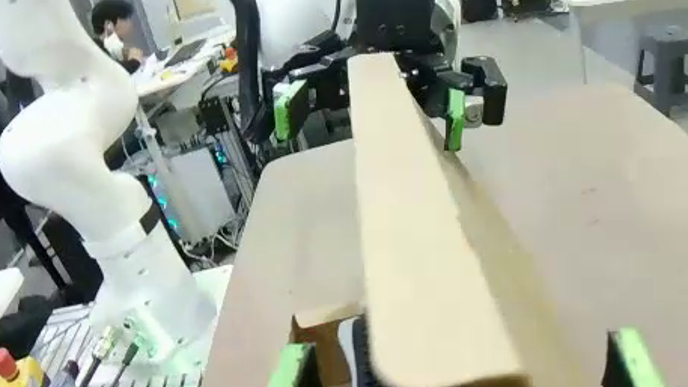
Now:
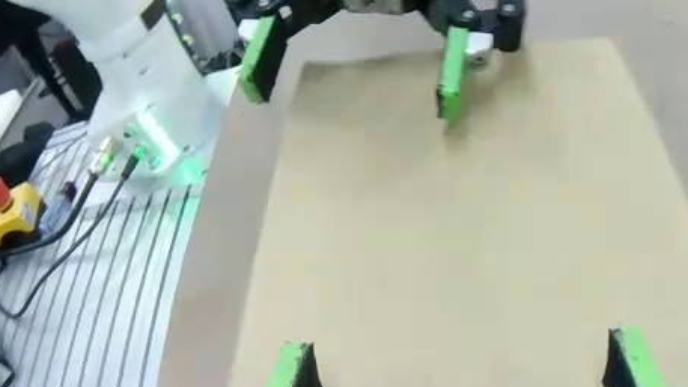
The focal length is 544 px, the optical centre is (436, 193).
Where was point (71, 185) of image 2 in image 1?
[73, 364]
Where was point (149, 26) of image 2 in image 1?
[147, 231]
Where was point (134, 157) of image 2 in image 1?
[134, 345]
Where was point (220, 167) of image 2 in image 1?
[216, 363]
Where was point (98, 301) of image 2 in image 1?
out of view
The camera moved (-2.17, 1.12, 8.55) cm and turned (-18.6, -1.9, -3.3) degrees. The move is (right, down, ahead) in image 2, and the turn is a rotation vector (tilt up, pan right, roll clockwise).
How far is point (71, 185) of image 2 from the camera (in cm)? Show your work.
Same point in image 1: (73, 364)
Lens distortion: too large to triangulate
Estimated depth: about 65.0 cm
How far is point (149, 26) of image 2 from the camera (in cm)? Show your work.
Same point in image 1: (147, 231)
Lens distortion: too large to triangulate
Estimated depth: about 54.6 cm
